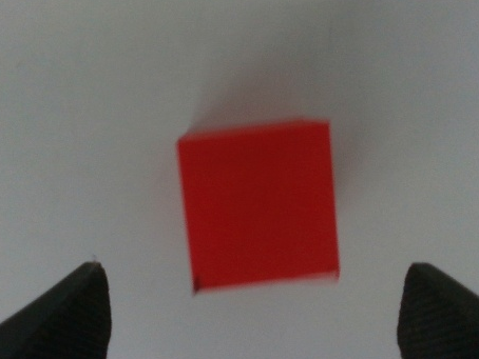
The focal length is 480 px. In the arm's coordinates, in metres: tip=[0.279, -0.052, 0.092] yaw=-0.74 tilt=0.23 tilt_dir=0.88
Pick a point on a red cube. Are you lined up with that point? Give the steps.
Red cube: at (257, 204)
Spot straight below the gripper: (251, 254)
Gap right in the picture ~ 0.002 m
Gap up in the picture ~ 0.017 m
Picture right, in the arm's axes = (cos(yaw), sin(yaw)) = (cos(-0.74), sin(-0.74)) = (0.738, -0.674)
Picture up, in the arm's axes = (-sin(yaw), cos(yaw)) = (0.674, 0.738)
Move = gap right * picture right + gap up * picture up = 0.002 * (0.738, -0.674) + 0.017 * (0.674, 0.738) = (0.013, 0.011) m
Target = tip + move = (0.279, -0.052) + (0.013, 0.011) = (0.292, -0.041) m
Length of the move = sqrt(0.013**2 + 0.011**2) = 0.017 m
Lined up (within 0.02 m)? 0.017 < 0.02, so yes
